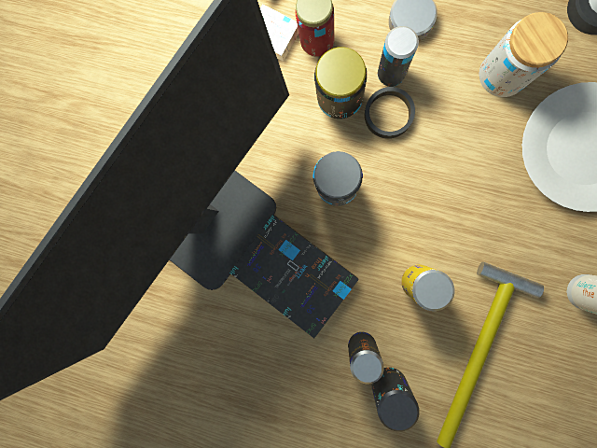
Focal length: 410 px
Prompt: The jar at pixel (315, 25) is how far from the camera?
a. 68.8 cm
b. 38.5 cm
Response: a

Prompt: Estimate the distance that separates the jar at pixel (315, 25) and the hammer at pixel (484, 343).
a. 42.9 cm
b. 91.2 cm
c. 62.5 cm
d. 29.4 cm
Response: c

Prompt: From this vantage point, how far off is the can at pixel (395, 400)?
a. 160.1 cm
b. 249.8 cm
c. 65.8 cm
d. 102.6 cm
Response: c

